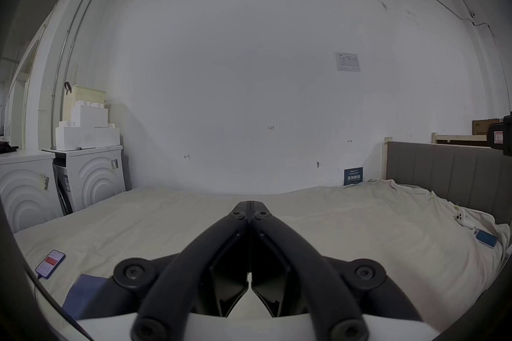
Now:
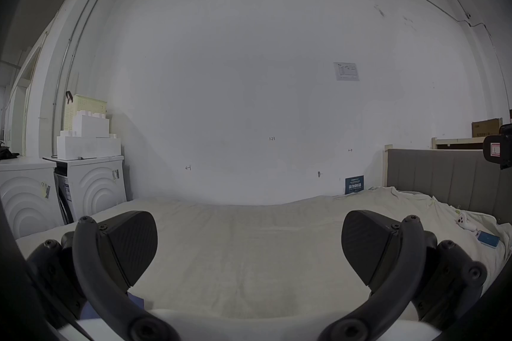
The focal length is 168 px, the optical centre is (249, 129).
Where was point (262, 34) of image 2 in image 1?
[262, 23]
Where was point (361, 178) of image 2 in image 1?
[360, 169]
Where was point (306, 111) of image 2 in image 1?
[306, 100]
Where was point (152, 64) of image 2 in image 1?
[151, 53]
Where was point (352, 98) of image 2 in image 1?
[352, 89]
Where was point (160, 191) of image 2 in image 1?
[159, 180]
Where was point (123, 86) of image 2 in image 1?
[121, 76]
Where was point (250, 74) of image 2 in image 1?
[249, 63]
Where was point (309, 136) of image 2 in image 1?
[309, 126]
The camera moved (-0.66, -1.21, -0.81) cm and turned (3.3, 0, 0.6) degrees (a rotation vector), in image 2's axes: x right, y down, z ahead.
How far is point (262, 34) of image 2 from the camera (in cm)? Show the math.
Match in image 1: (262, 23)
Lens distortion: too large to triangulate
Depth by eye ≈ 125.8 cm
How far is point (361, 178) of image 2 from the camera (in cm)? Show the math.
Match in image 1: (360, 169)
Lens distortion: too large to triangulate
Depth by eye ≈ 111.5 cm
